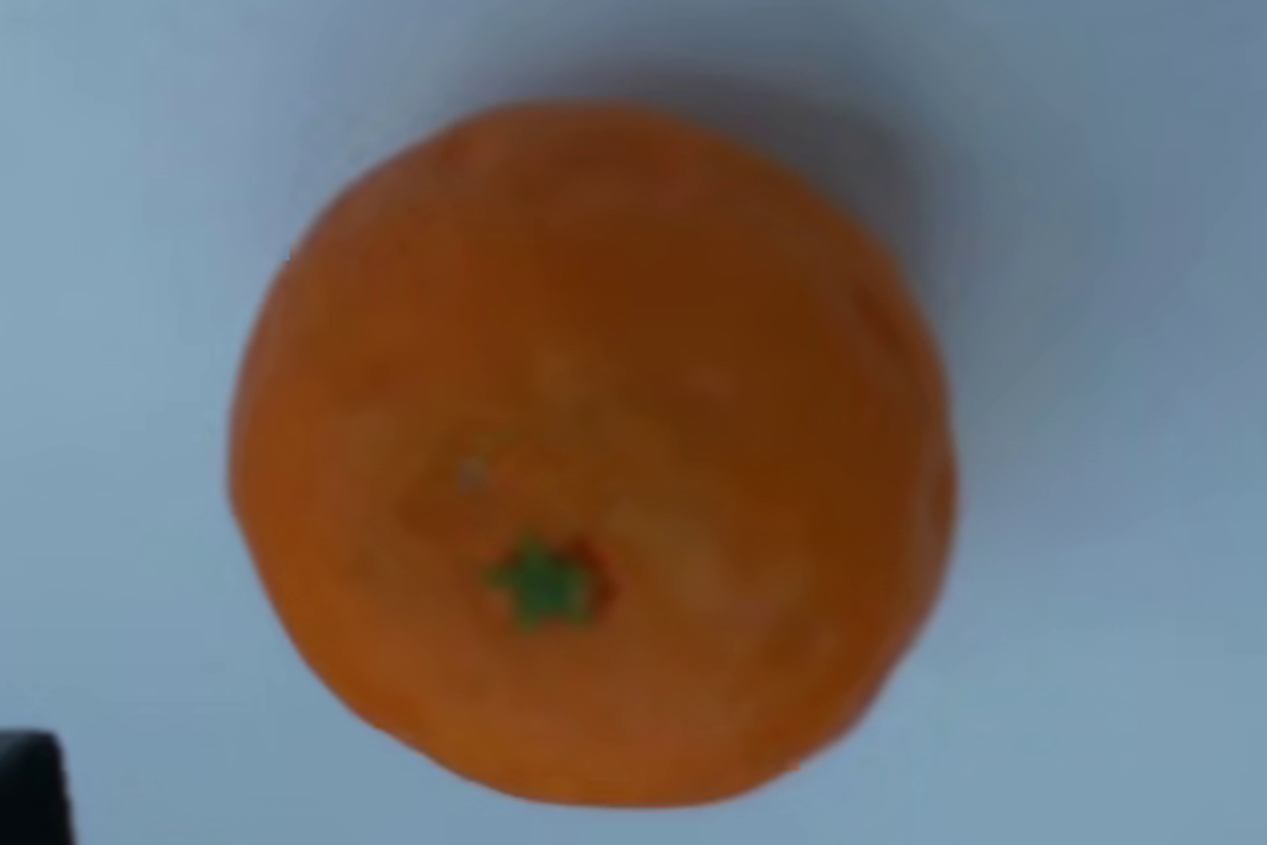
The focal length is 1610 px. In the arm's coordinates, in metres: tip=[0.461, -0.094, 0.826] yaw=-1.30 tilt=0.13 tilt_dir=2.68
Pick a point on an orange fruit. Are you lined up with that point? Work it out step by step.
Orange fruit: pixel (591, 458)
Going straight down, the gripper lands at: (683, 548)
Error right in the picture ~ -0.008 m
Error up in the picture ~ 0.007 m
Picture right, in the arm's axes = (cos(yaw), sin(yaw)) = (cos(-1.30), sin(-1.30)) = (0.267, -0.964)
Picture up, in the arm's axes = (-sin(yaw), cos(yaw)) = (0.964, 0.267)
Move = error right * picture right + error up * picture up = -0.008 * (0.267, -0.964) + 0.007 * (0.964, 0.267) = (0.005, 0.010) m
Target = tip + move = (0.461, -0.094) + (0.005, 0.010) = (0.466, -0.084) m
Distance to move = sqrt(0.005**2 + 0.010**2) = 0.011 m
Lined up (within 0.02 m)? 0.011 < 0.02, so yes
